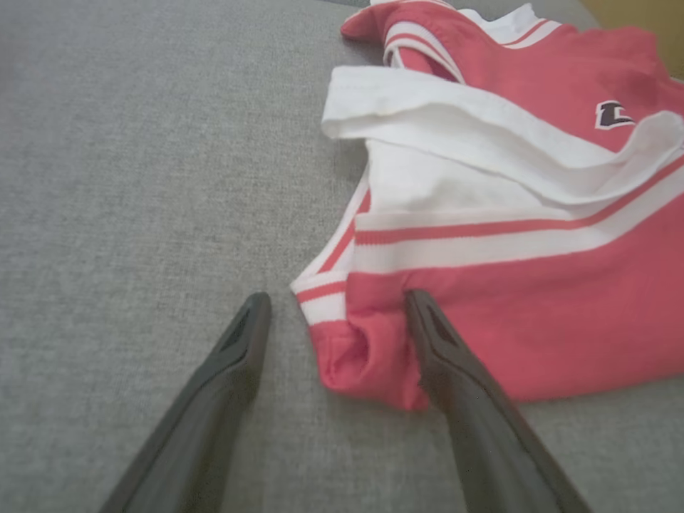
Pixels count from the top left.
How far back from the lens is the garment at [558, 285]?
approximately 4.3 inches
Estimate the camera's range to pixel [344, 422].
approximately 3.4 inches
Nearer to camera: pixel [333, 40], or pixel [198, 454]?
pixel [198, 454]
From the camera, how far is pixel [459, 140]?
approximately 4.9 inches
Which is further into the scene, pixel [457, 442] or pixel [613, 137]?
pixel [613, 137]
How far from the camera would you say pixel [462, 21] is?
approximately 7.8 inches
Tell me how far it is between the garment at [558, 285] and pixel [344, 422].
approximately 3.1 inches
